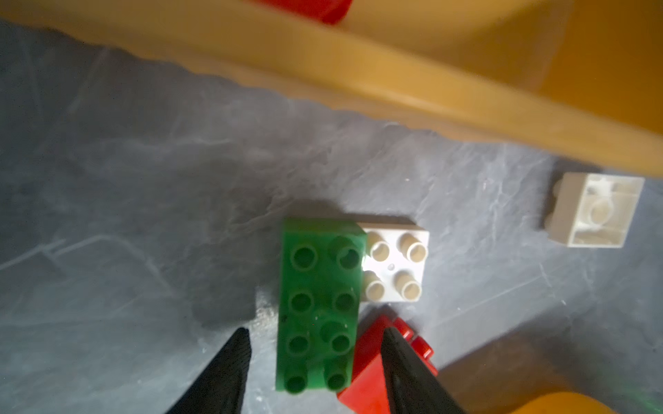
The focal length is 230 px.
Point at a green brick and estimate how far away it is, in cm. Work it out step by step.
Position in the image: (323, 245)
Edge pixels: (280, 304), (358, 309)
Apparent size = √((358 - 280)² + (309 - 304)²) = 78 px
Actual size ≈ 2.9 cm
Depth = focal length × actual size / apparent size = 230 × 2.9 / 78 = 8.6 cm
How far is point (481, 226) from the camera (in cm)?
11.3
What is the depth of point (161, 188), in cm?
9.0
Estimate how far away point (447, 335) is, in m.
0.12
